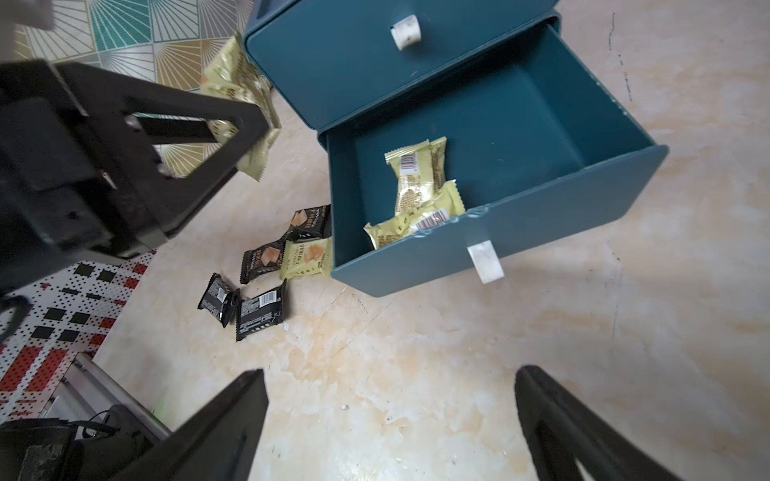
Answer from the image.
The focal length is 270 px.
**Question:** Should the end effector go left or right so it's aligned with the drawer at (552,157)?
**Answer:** right

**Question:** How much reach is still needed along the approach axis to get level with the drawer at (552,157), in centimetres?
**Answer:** around 15.6 cm

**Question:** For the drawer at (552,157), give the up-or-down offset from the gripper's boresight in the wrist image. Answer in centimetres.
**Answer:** up 4.5 cm

